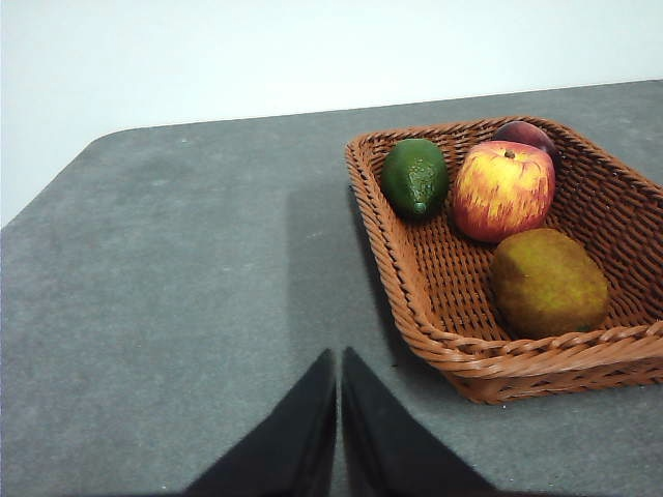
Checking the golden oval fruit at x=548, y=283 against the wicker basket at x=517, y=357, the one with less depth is the wicker basket.
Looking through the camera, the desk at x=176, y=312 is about 13.0 in away.
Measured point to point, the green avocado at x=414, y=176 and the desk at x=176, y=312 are 8.0 in apart.
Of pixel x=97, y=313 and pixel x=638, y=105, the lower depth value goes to pixel x=97, y=313.
